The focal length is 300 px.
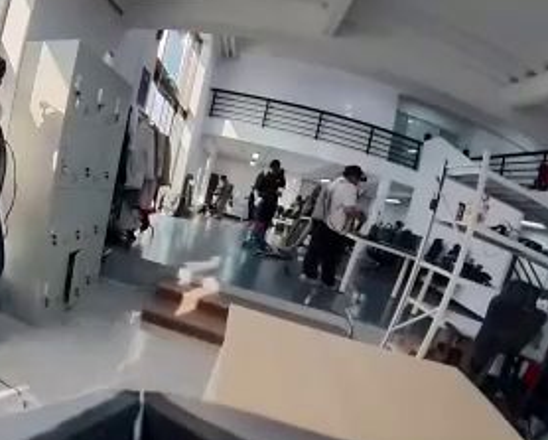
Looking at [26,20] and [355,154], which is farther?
[355,154]

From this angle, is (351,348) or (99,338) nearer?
(351,348)

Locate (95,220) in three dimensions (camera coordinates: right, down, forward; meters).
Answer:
(-1.314, -0.017, 1.958)

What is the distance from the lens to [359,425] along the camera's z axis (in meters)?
0.65

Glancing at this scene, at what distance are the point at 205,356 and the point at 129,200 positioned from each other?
1891mm

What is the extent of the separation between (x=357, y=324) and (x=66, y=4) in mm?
3813

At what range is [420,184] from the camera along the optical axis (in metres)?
5.96

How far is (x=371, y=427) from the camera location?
651mm

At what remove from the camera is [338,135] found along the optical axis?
18.397ft

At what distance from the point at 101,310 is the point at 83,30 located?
2287mm

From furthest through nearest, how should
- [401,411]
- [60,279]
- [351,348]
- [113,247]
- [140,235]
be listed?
[140,235]
[113,247]
[60,279]
[351,348]
[401,411]

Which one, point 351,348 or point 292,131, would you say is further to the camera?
point 292,131

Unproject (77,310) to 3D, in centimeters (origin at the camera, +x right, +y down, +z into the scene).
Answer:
(-140.6, 68.8, 180.2)

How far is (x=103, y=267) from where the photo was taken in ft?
8.33

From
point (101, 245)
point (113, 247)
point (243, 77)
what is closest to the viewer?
point (101, 245)

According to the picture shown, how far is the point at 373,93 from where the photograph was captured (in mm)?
5511

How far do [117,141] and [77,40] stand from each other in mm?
880

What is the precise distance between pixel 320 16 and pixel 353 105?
3196 millimetres

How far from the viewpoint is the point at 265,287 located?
3206mm

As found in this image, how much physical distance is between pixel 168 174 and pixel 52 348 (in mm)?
2608

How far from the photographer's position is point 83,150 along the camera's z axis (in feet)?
5.22

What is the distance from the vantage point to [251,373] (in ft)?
2.29

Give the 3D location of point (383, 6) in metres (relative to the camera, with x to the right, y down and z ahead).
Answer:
(0.994, -1.655, 2.272)
